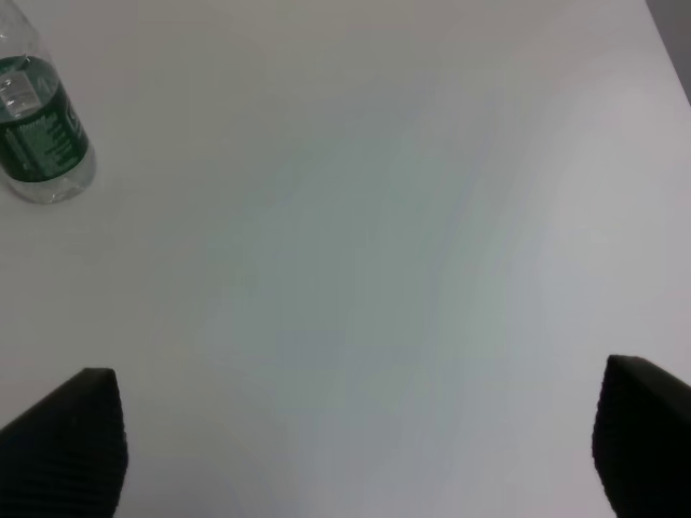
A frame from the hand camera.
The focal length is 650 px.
**How far ahead of the fingertips is the bottle, measured along the gripper's pointing direction?**
25.5 cm

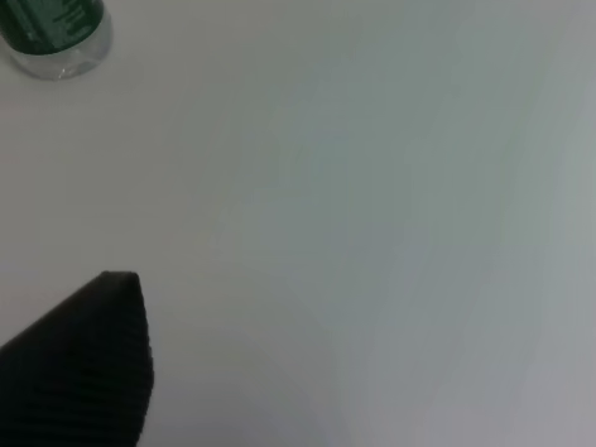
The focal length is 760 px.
**How far ahead of the fingertips is the bottle, measured along the gripper's pointing direction?**
25.2 cm

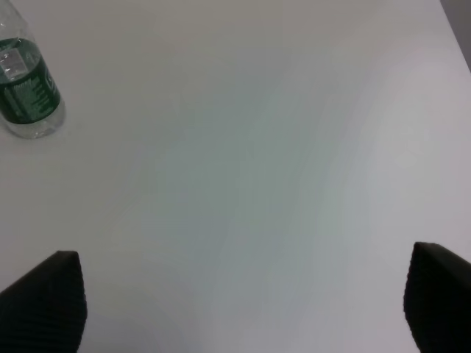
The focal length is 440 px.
**How far ahead of the fingertips is the bottle, measured along the gripper's pointing direction?**
25.3 cm

